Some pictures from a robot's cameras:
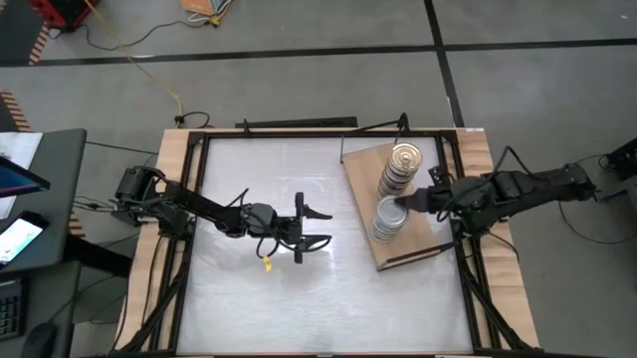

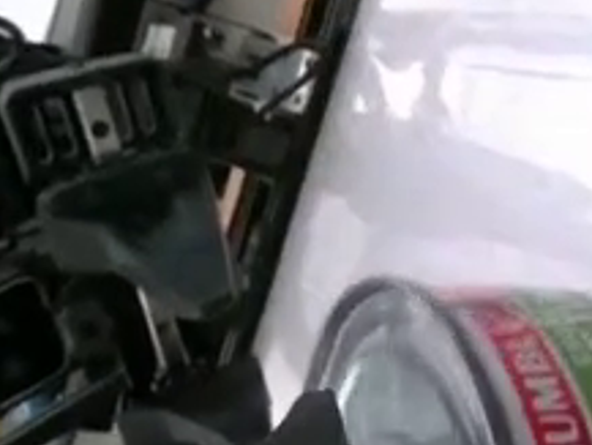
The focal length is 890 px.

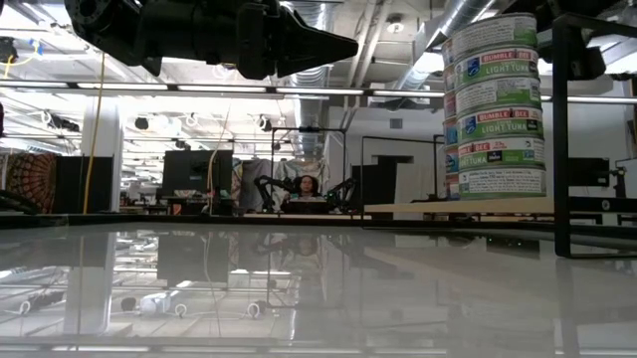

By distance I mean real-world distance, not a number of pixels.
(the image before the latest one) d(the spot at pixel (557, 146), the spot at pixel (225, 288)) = 10 inches
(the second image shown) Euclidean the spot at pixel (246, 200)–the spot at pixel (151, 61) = 20 inches
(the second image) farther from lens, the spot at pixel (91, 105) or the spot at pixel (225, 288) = the spot at pixel (91, 105)
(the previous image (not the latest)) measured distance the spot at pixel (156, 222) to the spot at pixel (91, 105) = 2 inches
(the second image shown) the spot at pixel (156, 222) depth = 12 inches
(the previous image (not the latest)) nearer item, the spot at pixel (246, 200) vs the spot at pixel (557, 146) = the spot at pixel (557, 146)
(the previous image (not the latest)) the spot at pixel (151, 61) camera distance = 13 inches
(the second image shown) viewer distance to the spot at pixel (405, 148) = 25 inches
